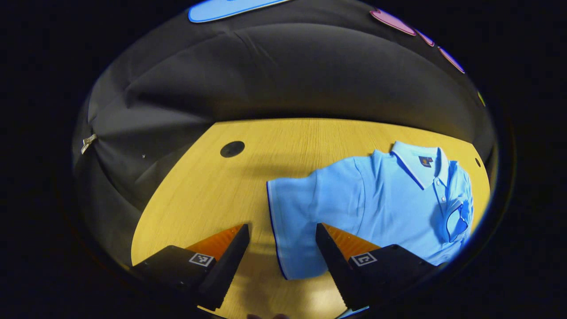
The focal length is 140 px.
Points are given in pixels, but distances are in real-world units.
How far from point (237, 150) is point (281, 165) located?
0.321ft

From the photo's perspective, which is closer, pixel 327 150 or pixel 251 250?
pixel 251 250

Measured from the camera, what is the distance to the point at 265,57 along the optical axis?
6.97 inches

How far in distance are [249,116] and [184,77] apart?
0.671ft

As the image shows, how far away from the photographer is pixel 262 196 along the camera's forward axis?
17.5 centimetres

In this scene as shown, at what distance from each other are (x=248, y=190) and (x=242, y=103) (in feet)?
0.749

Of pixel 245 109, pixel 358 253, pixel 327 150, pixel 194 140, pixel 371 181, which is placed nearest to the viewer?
pixel 358 253

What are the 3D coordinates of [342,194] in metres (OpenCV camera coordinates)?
(0.077, 0.048, 0.166)

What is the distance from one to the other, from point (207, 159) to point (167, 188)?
0.363 ft

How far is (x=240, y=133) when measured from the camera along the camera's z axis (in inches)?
11.93

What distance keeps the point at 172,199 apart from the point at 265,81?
29.8 centimetres

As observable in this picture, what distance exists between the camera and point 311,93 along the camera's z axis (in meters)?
0.246

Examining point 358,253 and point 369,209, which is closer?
point 358,253

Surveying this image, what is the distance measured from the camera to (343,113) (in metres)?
0.277

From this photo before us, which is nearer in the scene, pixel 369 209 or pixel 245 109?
pixel 369 209

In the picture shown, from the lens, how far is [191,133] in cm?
35.2

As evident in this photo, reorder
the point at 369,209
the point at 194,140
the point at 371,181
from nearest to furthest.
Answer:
the point at 369,209, the point at 371,181, the point at 194,140

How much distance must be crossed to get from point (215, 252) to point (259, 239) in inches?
2.52

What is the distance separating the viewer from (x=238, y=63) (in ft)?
0.619

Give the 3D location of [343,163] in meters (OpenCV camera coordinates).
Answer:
(0.092, 0.002, 0.200)

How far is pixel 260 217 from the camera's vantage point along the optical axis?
153 mm

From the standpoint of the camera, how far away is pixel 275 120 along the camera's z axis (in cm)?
32.2

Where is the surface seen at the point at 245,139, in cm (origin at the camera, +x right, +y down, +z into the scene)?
(-7.5, -5.3, 28.1)
